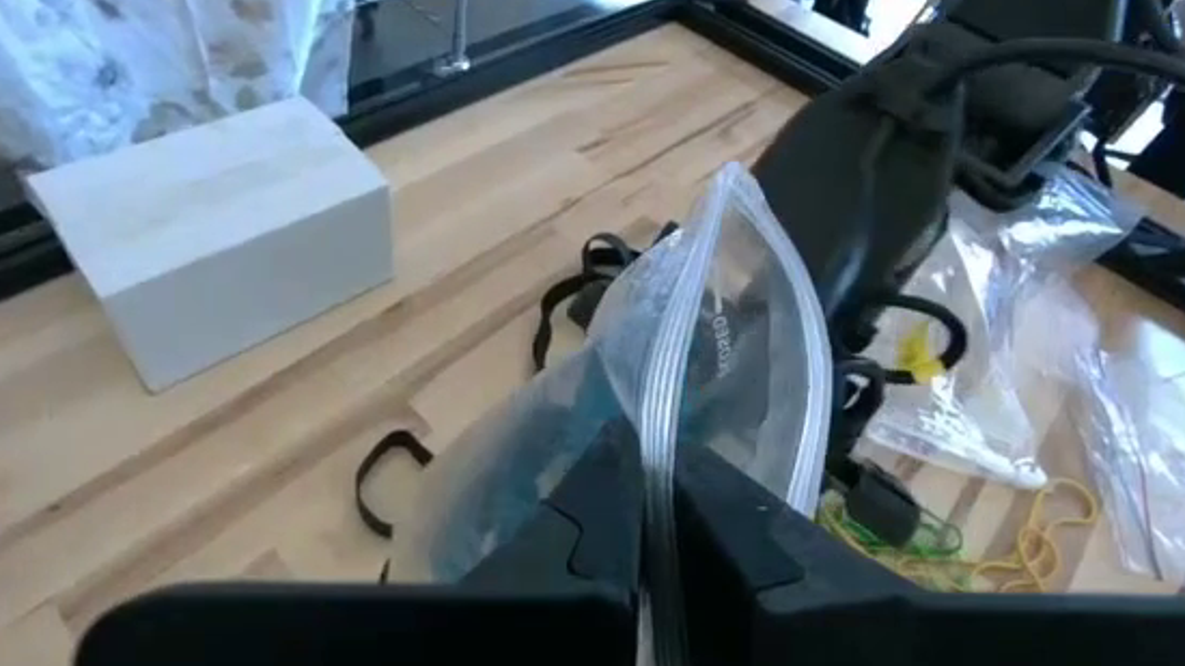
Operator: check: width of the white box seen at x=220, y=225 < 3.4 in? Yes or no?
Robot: no
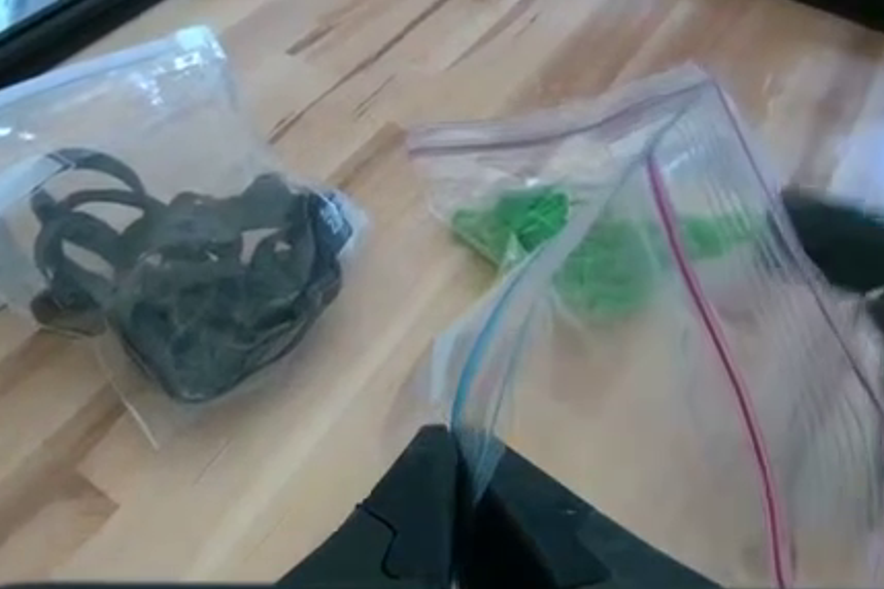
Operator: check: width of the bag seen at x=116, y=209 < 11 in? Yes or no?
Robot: yes
